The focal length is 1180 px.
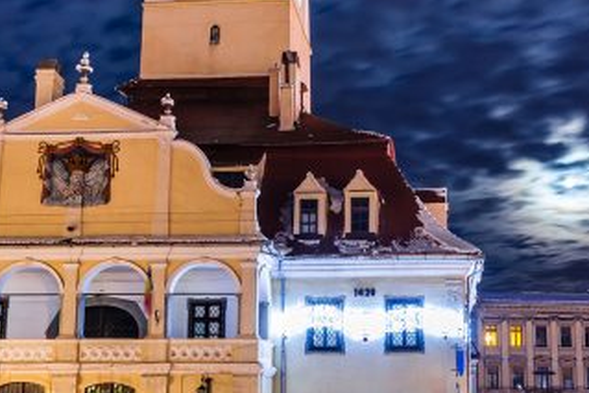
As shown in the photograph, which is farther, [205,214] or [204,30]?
[204,30]

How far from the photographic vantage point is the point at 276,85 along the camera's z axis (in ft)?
161

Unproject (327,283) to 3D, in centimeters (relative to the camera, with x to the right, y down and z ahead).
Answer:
(117, 302, 4146)

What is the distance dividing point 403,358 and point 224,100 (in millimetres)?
15253

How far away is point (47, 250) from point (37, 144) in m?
3.71

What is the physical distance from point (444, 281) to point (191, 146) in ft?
32.4

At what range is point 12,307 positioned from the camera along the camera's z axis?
4238 centimetres

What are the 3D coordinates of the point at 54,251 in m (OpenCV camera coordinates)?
(-7.81, 1.78, 39.01)

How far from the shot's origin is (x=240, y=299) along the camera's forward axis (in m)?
38.4

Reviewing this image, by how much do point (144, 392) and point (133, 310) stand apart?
13.6 ft

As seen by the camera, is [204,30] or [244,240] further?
[204,30]

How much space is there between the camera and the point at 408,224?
42134 millimetres

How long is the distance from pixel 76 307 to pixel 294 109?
42.4 ft

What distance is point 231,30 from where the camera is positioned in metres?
53.0

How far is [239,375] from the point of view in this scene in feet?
123

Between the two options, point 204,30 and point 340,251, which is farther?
point 204,30

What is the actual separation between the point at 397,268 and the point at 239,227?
605 cm

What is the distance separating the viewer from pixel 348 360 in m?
41.1

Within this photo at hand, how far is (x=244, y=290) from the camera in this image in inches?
1505

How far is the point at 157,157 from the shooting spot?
39658 mm

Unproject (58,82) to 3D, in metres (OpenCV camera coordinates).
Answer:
(-9.04, -4.40, 45.40)
